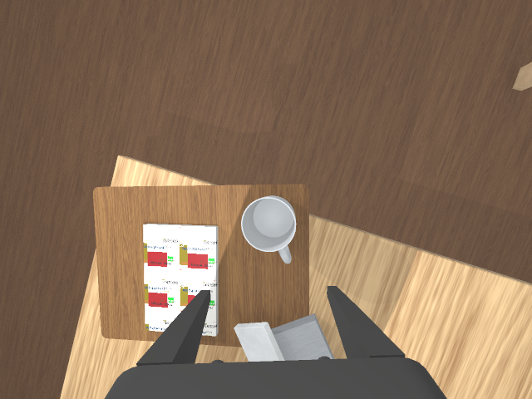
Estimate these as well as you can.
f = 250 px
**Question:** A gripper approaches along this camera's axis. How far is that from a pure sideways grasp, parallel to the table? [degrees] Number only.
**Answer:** 82

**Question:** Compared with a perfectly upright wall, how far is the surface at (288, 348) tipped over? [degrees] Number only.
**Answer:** 90

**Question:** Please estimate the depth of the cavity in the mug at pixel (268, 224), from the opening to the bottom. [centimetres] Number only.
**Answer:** 7.9

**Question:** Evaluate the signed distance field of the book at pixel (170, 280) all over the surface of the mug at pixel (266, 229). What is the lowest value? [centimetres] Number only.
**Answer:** 6.3

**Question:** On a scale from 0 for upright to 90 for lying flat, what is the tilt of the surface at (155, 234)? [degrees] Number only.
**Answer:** 90

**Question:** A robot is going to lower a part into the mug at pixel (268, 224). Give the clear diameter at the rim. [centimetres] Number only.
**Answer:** 7.6

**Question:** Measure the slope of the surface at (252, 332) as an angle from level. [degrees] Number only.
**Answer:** 27

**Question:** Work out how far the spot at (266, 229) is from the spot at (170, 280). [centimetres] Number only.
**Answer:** 19.9

